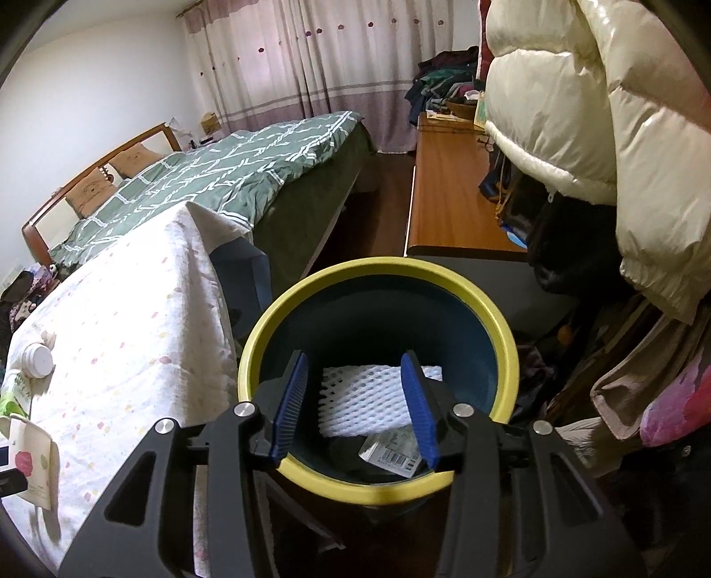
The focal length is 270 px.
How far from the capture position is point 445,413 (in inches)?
3.03

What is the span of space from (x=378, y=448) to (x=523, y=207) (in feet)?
1.564

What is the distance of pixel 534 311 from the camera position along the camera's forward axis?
0.515 metres

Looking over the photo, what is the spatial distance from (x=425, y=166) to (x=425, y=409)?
2.799 feet

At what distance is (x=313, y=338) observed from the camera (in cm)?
30.0

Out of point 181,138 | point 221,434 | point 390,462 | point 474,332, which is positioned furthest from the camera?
point 181,138

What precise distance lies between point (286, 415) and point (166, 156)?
2847 millimetres

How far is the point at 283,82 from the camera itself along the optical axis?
7.171 ft

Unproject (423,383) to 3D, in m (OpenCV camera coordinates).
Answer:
(0.026, 0.034, 0.094)

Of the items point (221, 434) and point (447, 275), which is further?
point (447, 275)

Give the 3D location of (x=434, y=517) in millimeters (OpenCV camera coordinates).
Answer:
(238, 657, 561)

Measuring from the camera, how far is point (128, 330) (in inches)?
8.04

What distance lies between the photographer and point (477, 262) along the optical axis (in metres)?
0.485

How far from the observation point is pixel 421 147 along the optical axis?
0.940m

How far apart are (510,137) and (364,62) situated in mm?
2634

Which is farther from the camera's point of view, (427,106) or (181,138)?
(181,138)

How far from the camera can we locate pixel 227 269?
0.483 meters
